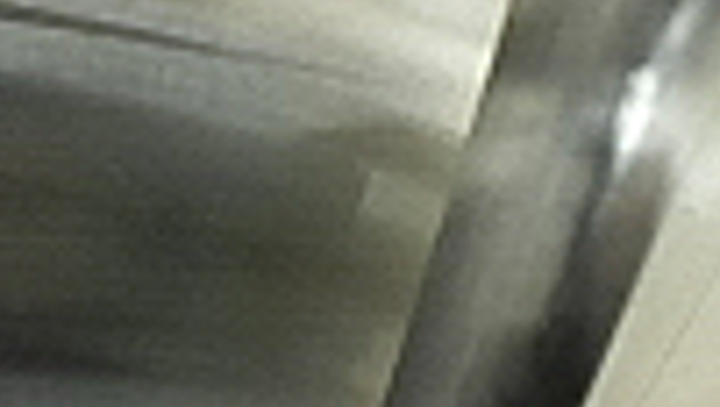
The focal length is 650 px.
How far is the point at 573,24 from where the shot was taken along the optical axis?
0.406 ft

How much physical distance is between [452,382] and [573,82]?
6.6 centimetres

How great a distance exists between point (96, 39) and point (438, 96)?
8.5cm

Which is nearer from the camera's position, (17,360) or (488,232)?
(488,232)

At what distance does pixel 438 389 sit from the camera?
13.6 cm

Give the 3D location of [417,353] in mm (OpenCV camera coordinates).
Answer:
(13, 33, 139)

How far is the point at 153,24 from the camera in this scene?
0.530ft

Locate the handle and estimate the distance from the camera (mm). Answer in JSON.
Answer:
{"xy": [545, 253], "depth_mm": 126}

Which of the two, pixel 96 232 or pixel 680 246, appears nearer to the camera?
pixel 96 232

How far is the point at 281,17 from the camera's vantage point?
0.544 feet

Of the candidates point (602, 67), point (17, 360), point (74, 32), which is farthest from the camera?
point (17, 360)

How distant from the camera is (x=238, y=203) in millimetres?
195

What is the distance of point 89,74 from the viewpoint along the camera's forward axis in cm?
16.5

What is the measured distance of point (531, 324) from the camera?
0.129 metres

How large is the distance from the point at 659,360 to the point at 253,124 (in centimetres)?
75.9

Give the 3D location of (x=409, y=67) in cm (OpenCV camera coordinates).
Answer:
(1.4, -3.6, 17.3)

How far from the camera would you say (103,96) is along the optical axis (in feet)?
0.551
